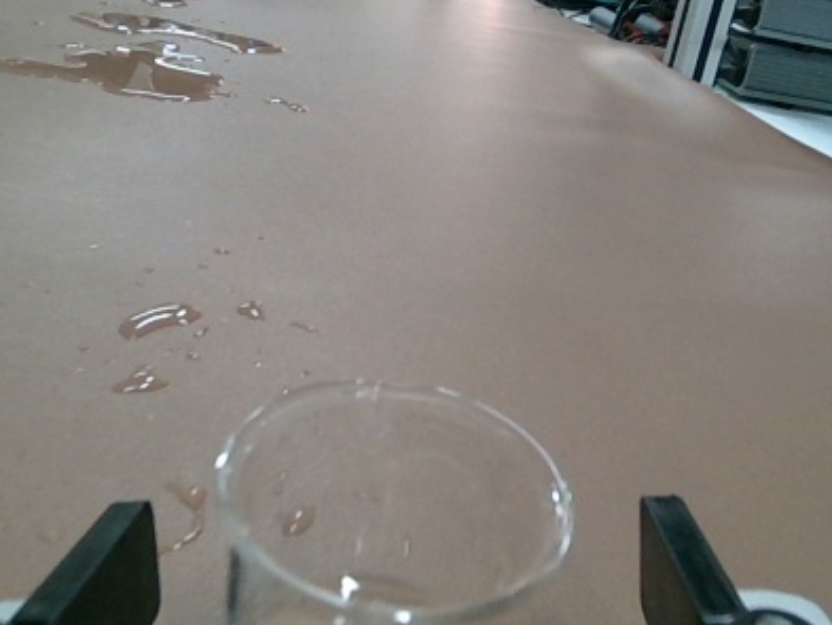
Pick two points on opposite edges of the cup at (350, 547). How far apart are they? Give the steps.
Physical size ~ 7.8 cm
Edges: (229, 547), (568, 547)
Size in pixels = 568 - 229 = 339 px
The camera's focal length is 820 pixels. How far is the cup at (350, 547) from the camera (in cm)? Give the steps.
Distance = focal length * physical size / size in pixels = 820 * 7.8 / 339 = 18.9 cm
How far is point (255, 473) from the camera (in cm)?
20.3
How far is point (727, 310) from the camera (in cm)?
33.7
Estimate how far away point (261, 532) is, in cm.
18.5
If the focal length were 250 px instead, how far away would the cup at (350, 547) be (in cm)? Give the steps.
Distance = focal length * physical size / size in pixels = 250 * 7.8 / 339 = 5.8 cm
